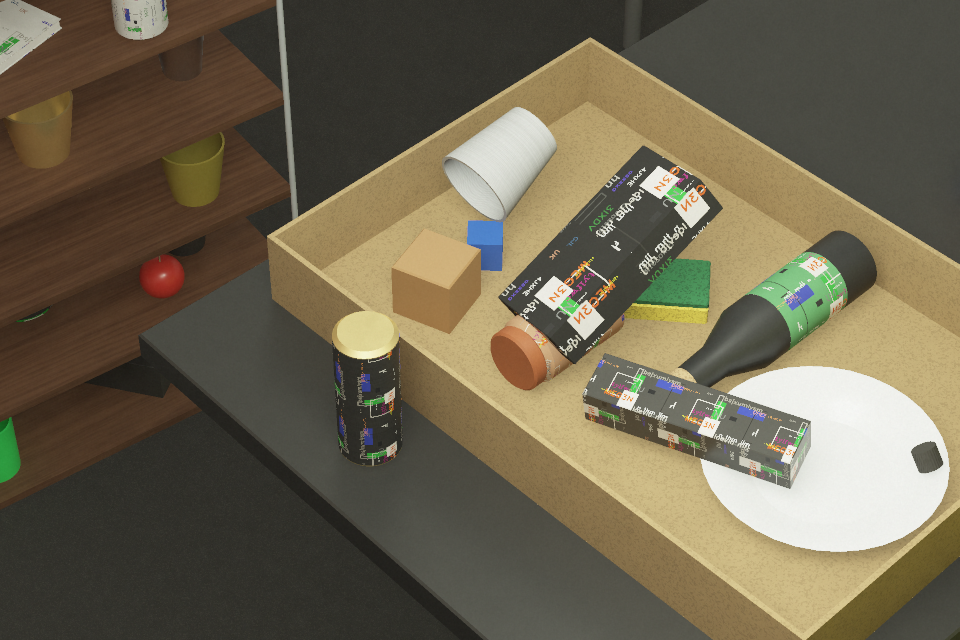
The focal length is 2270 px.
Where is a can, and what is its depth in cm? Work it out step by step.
Pixel: (367, 388)
Endpoints: (335, 389), (400, 387)
Size in pixels = √((400 − 335)² + (389 − 387)²) = 65 px
True size ≈ 5.2 cm
Distance = focal length × true size ÷ size in pixels = 2270 × 5.2 ÷ 65 = 181.6 cm
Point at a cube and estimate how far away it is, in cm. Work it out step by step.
Pixel: (436, 280)
Endpoints: (419, 322), (452, 239)
Size in pixels = √((452 − 419)² + (322 − 239)²) = 89 px
True size ≈ 7.7 cm
Distance = focal length × true size ÷ size in pixels = 2270 × 7.7 ÷ 89 = 196.4 cm
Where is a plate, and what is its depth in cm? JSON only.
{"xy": [841, 465], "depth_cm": 185.0}
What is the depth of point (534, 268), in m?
1.914
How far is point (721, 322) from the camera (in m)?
1.903
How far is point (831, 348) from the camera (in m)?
1.950
